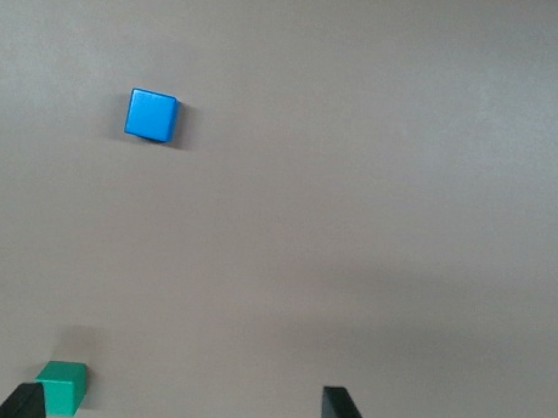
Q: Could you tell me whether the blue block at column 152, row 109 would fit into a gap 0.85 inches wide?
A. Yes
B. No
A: B
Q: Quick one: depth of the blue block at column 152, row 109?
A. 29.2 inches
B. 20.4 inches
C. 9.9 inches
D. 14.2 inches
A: B
